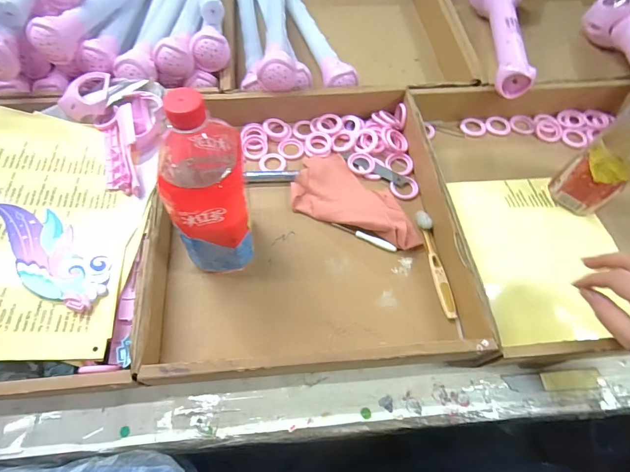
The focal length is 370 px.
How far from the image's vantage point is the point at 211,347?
392 millimetres

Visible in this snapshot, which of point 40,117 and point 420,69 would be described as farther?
point 420,69

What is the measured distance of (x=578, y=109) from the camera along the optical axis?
1.992 ft

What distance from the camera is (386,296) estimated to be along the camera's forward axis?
17.30 inches

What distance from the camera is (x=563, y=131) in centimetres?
58.7

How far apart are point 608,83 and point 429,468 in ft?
1.918

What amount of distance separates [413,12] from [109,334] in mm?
753

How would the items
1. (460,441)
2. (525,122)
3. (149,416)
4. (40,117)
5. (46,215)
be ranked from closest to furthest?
(149,416), (46,215), (40,117), (460,441), (525,122)

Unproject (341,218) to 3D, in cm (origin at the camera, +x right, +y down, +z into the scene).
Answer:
(3.1, -2.2, 47.4)

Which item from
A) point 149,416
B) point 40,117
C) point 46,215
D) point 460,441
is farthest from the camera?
point 460,441

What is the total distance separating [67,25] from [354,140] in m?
0.408

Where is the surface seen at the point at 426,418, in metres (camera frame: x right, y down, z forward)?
(0.111, 0.185, 0.385)

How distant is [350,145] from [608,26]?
49.2 centimetres

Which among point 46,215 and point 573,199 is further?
point 573,199

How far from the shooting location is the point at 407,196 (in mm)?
512

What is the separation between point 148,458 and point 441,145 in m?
0.532

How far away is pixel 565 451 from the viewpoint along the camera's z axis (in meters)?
0.938

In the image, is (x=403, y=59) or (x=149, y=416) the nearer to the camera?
(x=149, y=416)

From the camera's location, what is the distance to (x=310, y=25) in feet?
2.090

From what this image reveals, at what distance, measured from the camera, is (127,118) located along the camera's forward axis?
1.514ft

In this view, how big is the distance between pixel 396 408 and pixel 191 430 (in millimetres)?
208

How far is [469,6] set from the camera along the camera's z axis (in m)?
0.723

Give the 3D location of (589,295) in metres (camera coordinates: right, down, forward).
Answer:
(0.268, 0.059, 0.386)
